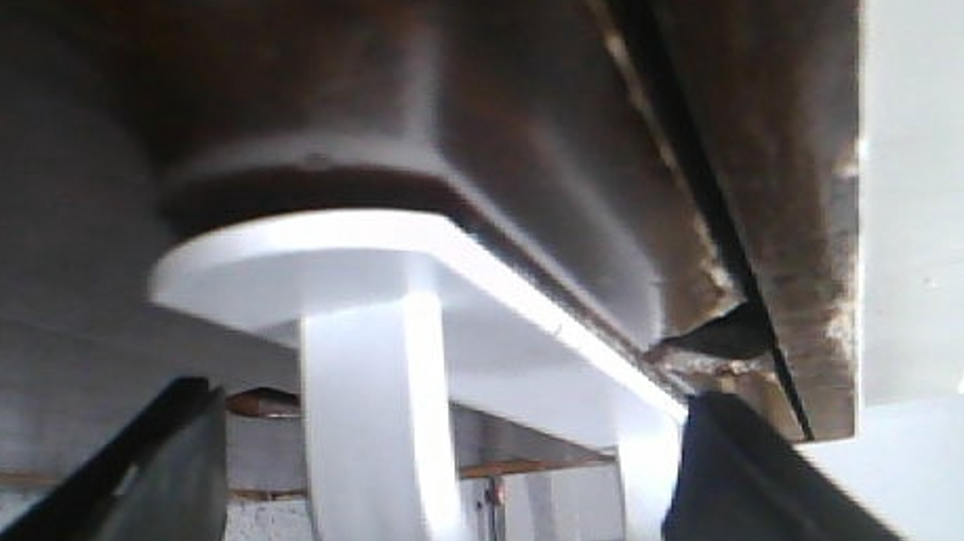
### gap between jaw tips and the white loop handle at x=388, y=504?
15 mm

